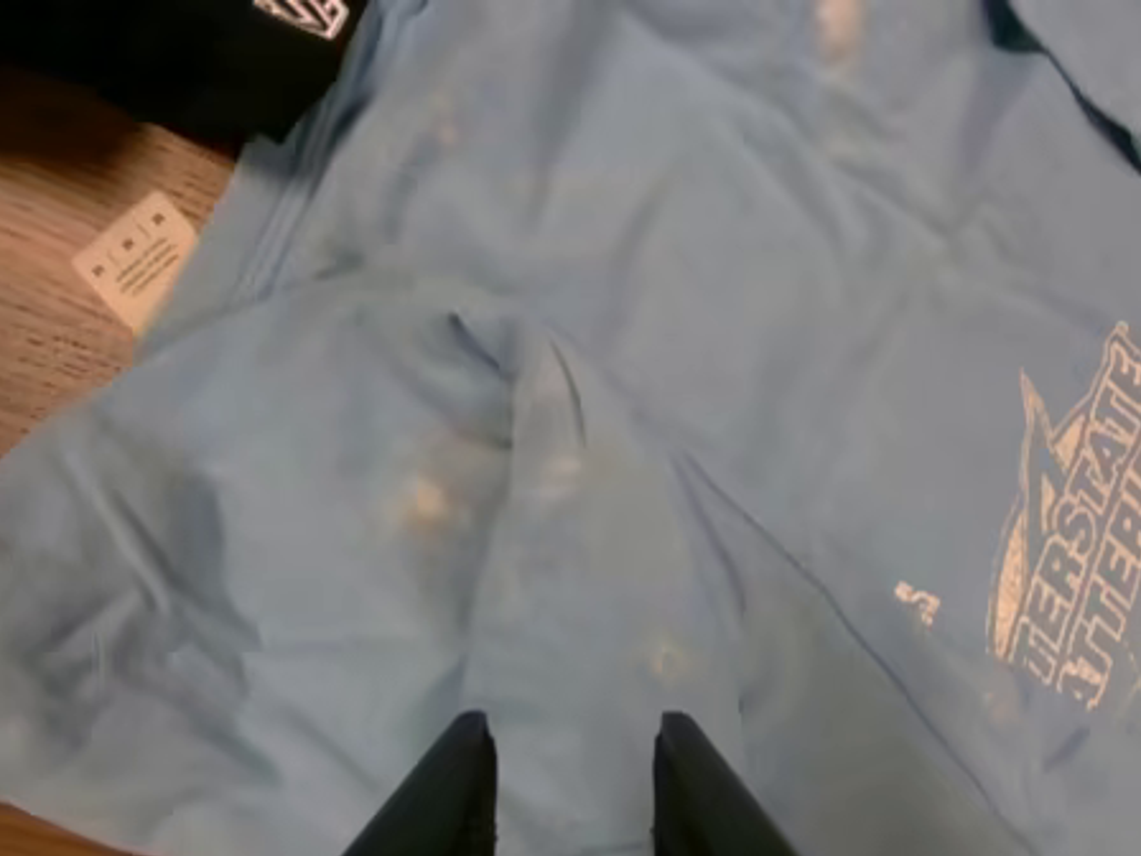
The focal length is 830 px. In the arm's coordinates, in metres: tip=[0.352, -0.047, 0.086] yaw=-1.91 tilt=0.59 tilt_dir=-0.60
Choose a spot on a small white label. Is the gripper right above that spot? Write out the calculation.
Small white label: at (131, 263)
Spot straight below the gripper: (510, 658)
Error right in the image ≈ -0.086 m
Error up in the image ≈ 0.087 m
Image right, in the arm's axes = (cos(yaw), sin(yaw)) = (cos(-1.91), sin(-1.91)) = (-0.333, -0.943)
Image up, in the arm's axes = (-sin(yaw), cos(yaw)) = (0.943, -0.333)
Move = error right * image right + error up * image up = -0.086 * (-0.333, -0.943) + 0.087 * (0.943, -0.333) = (0.111, 0.052) m
New position = tip + move = (0.352, -0.047) + (0.111, 0.052) = (0.463, 0.005) m
Length of the move = sqrt(0.111^2 + 0.052^2) = 0.123 m
Lined up (within 0.02 m)? 0.123 >= 0.02, so no
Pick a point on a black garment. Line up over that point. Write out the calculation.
Black garment: at (215, 72)
Spot straight below the gripper: (510, 658)
Error right in the image ≈ -0.066 m
Error up in the image ≈ 0.125 m
Image right, in the arm's axes = (cos(yaw), sin(yaw)) = (cos(-1.91), sin(-1.91)) = (-0.333, -0.943)
Image up, in the arm's axes = (-sin(yaw), cos(yaw)) = (0.943, -0.333)
Move = error right * image right + error up * image up = -0.066 * (-0.333, -0.943) + 0.125 * (0.943, -0.333) = (0.140, 0.021) m
New position = tip + move = (0.352, -0.047) + (0.140, 0.021) = (0.492, -0.026) m
Length of the move = sqrt(0.140^2 + 0.021^2) = 0.142 m
Lined up to begin with (within 0.02 m)? 0.142 >= 0.02, so no
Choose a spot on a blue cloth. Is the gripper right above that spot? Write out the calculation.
Blue cloth: at (714, 385)
Spot straight below the gripper: (510, 658)
Error right in the image ≈ 0.050 m
Error up in the image ≈ 0.064 m
Image right, in the arm's axes = (cos(yaw), sin(yaw)) = (cos(-1.91), sin(-1.91)) = (-0.333, -0.943)
Image up, in the arm's axes = (-sin(yaw), cos(yaw)) = (0.943, -0.333)
Move = error right * image right + error up * image up = 0.050 * (-0.333, -0.943) + 0.064 * (0.943, -0.333) = (0.044, -0.068) m
New position = tip + move = (0.352, -0.047) + (0.044, -0.068) = (0.396, -0.115) m
Length of the move = sqrt(0.044^2 + (-0.068)^2) = 0.081 m
Lined up (within 0.02 m)? 0.081 >= 0.02, so no
